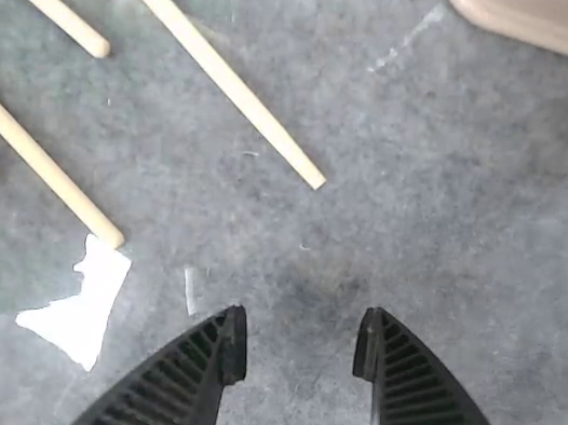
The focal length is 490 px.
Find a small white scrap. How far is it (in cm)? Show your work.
Location: (73, 321)
Edge pixels: (53, 343), (115, 252)
Span in the image = √((115 − 53)² + (343 − 252)²) = 110 px
Actual span ≈ 3.6 cm
Depth = focal length × actual span / span in the image = 490 × 3.6 / 110 = 16.0 cm
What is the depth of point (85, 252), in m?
0.150
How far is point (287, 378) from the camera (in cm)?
15.2
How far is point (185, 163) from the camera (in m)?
0.144
